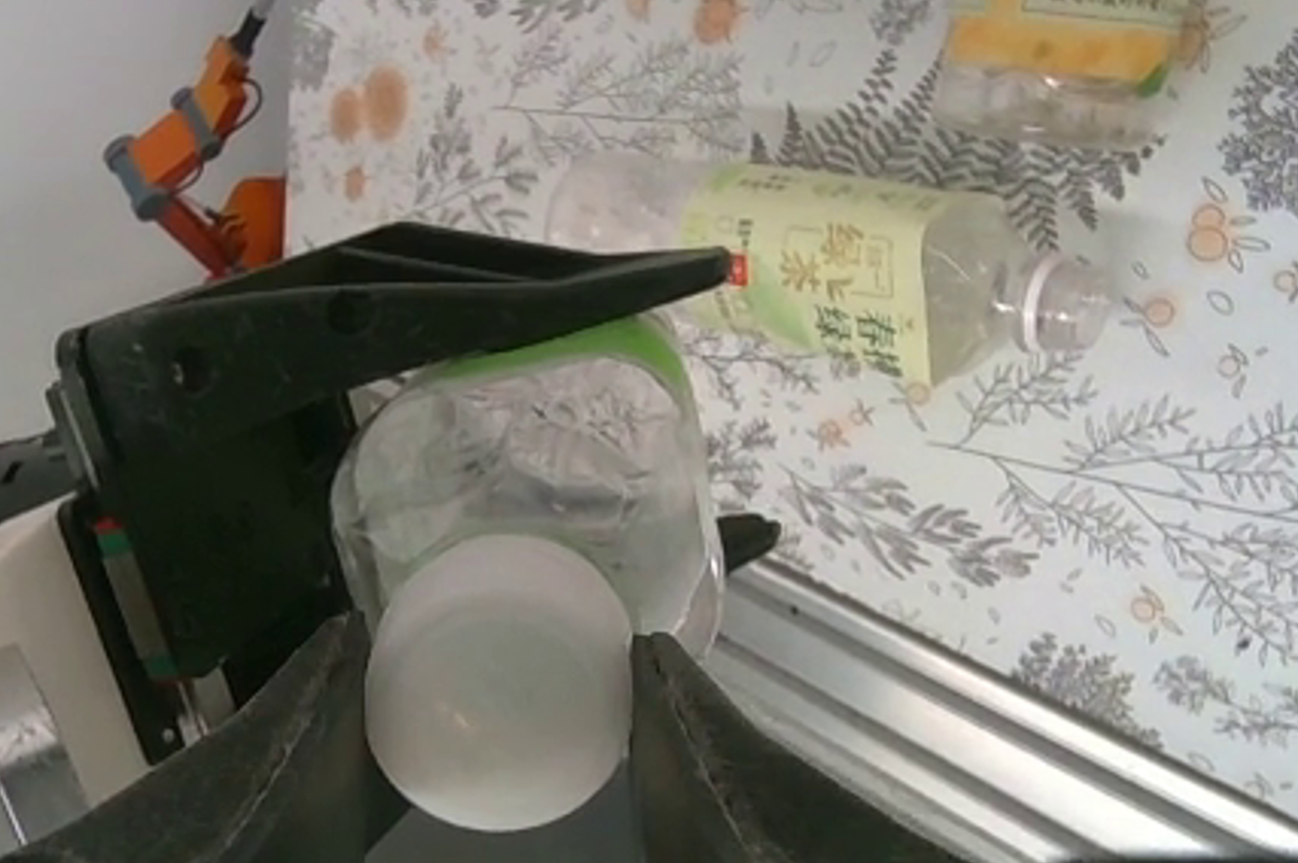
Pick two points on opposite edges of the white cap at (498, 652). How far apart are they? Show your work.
Real span ~ 3.7 cm
Edge pixels: (498, 533), (498, 831)
Apparent span = 831 - 533 = 298 px
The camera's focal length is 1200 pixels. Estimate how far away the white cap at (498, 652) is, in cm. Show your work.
Distance = focal length * real span / apparent span = 1200 * 3.7 / 298 = 14.9 cm
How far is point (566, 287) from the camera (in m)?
0.219
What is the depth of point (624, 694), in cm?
14.9
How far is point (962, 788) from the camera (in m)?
0.455
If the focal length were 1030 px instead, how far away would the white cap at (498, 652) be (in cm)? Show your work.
Distance = focal length * real span / apparent span = 1030 * 3.7 / 298 = 12.8 cm
